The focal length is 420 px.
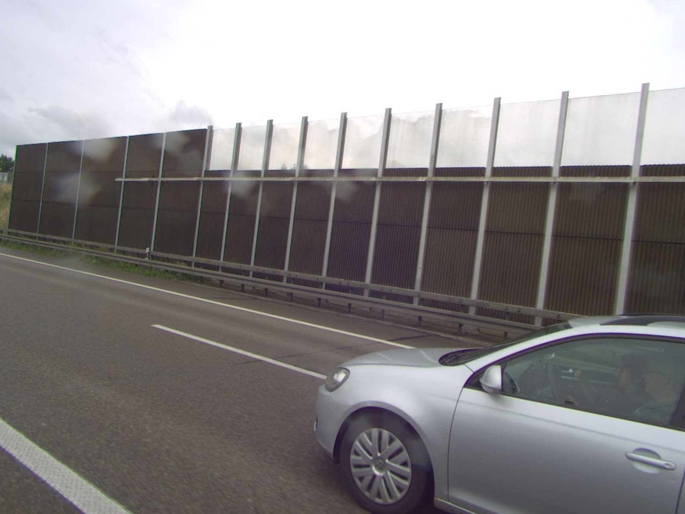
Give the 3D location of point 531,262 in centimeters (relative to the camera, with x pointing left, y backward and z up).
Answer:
(-568, -1241, -15)

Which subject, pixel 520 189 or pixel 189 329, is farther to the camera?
pixel 520 189

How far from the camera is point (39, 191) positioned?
30.9 meters

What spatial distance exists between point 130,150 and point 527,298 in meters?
22.6

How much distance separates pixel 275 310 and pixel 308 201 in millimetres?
5711

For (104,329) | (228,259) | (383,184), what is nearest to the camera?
(104,329)

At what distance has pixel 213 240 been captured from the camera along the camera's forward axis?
67.0 ft

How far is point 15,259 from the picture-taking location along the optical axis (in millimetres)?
19910

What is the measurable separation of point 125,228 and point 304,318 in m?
17.2

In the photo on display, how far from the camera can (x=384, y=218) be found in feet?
50.4

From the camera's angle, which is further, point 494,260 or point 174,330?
point 494,260

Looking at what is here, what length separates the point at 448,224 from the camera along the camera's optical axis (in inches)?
553

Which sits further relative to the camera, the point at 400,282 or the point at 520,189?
the point at 400,282

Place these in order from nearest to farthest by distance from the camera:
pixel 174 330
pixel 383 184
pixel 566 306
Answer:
pixel 174 330 < pixel 566 306 < pixel 383 184

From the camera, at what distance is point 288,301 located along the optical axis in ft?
53.0

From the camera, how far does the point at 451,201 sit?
14.0m

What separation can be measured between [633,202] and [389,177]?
298 inches

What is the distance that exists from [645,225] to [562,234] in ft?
6.58

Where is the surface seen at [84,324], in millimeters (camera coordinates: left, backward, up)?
(4432, -7458, -1113)

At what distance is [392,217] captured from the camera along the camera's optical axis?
15.2 metres

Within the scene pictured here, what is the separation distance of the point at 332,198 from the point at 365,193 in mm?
1582

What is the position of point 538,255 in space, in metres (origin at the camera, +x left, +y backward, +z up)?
(-5.86, -12.36, 0.04)

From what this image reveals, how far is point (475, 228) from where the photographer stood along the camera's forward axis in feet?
44.3
